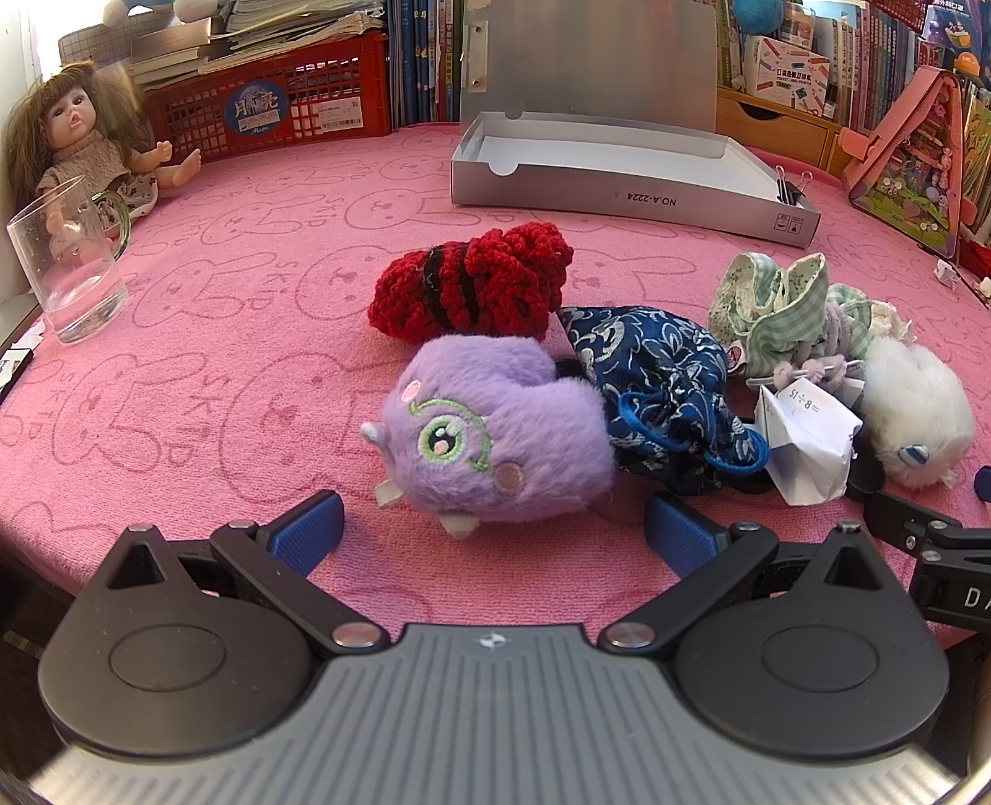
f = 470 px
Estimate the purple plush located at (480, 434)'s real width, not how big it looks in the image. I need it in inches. About 2.8 inches.
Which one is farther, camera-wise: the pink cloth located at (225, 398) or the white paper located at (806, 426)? The pink cloth is the farther one.
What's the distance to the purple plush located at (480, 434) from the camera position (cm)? Depth: 13.1 centimeters.
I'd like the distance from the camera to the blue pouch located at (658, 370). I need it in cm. Depth: 15.2 centimeters.
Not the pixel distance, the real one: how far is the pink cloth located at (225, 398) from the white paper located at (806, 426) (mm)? About 231 millimeters, straight-line.
